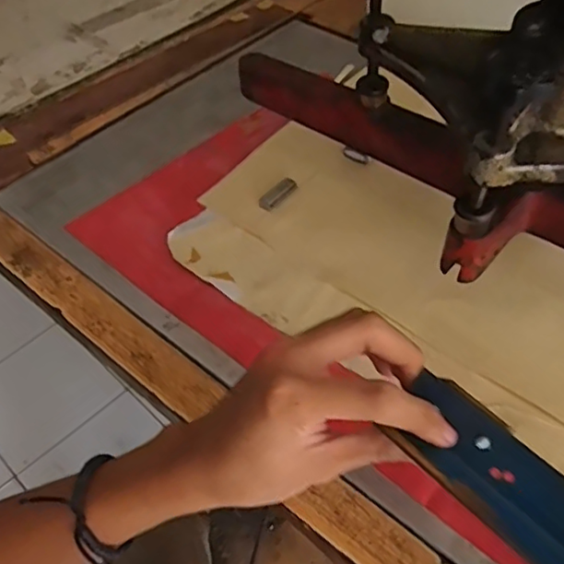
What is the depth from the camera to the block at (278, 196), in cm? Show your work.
Opposite edges: (260, 207), (294, 180)
Physical size across the view ~ 3.6 cm
Size in pixels = sqrt((294 - 260)**2 + (207 - 180)**2) = 43 px
Focal length ~ 590 px
Distance from the camera = focal length * physical size / size in pixels = 590 * 3.6 / 43 = 49.4 cm
